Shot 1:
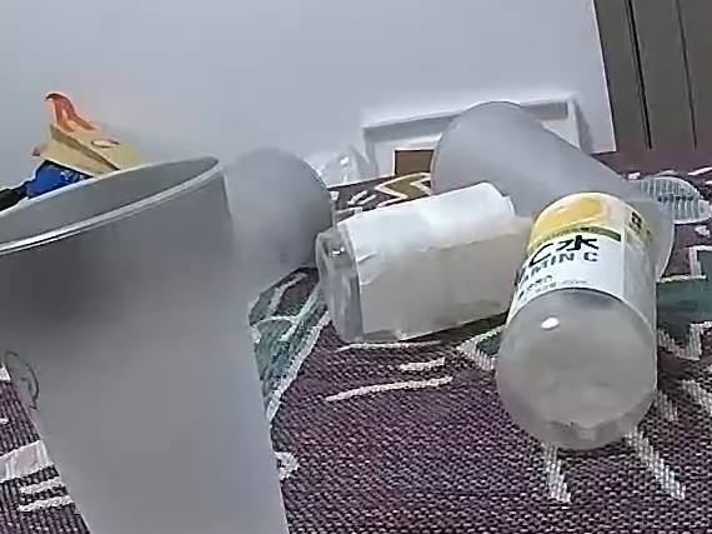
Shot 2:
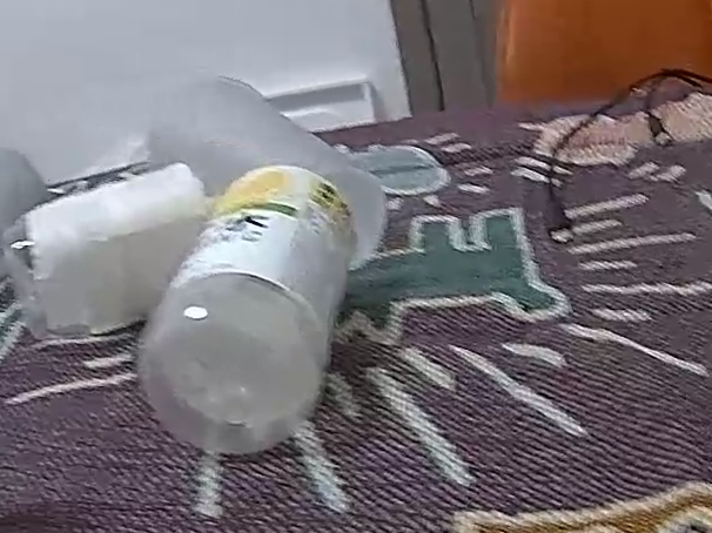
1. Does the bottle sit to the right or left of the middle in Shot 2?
left
